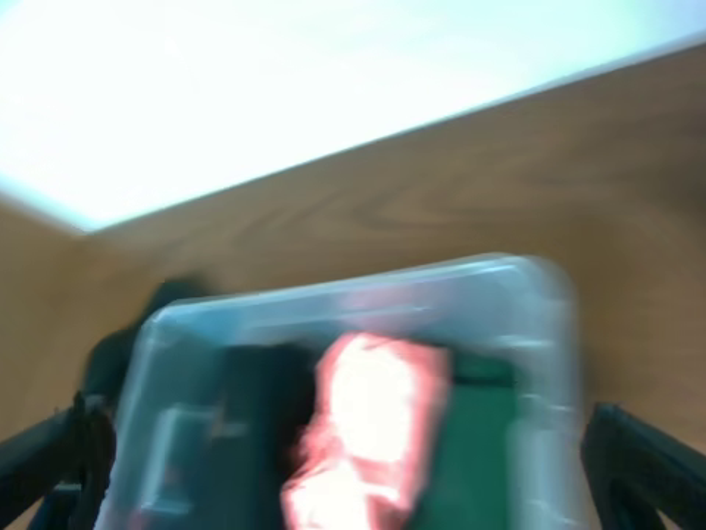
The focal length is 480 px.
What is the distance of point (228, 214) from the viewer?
28.11 inches

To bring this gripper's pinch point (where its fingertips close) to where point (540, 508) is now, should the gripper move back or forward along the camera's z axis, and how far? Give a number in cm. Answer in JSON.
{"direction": "forward", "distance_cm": 14.5}

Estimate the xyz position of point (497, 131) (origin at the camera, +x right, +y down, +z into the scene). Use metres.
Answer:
(0.148, -0.136, 0.487)

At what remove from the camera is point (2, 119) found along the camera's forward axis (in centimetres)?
66.9

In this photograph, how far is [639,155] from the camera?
15.57 inches

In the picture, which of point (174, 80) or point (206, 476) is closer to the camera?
point (206, 476)

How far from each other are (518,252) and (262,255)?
0.337m

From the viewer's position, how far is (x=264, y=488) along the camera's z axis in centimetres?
39.6

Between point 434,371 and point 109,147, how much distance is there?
0.588m

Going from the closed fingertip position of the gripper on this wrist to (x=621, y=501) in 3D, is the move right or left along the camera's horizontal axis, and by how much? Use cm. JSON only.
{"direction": "right", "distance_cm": 4.8}

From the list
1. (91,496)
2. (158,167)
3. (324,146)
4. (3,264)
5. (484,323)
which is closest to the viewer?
(91,496)

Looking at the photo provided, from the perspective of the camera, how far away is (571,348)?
371 mm

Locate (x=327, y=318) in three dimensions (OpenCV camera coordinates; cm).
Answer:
(-2.1, 4.4, 39.3)

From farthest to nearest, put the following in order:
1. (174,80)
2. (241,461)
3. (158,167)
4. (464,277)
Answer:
(158,167) > (174,80) > (241,461) > (464,277)

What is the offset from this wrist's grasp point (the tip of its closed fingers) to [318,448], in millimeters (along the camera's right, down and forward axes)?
(-27, 112, 287)

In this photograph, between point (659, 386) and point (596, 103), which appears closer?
point (659, 386)

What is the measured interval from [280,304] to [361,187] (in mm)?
228

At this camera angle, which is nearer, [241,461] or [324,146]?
[241,461]

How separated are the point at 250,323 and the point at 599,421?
37.8 centimetres

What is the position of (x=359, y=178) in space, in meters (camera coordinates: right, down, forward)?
(0.008, -0.104, 0.578)

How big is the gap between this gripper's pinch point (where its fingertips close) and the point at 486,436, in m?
0.270

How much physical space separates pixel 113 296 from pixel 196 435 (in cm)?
46.1

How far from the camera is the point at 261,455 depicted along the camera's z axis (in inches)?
16.08

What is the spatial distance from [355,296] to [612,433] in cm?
27.2

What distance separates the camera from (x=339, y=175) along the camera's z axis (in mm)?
601

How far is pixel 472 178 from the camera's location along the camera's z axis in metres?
0.483

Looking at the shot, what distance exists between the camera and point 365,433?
0.363 metres
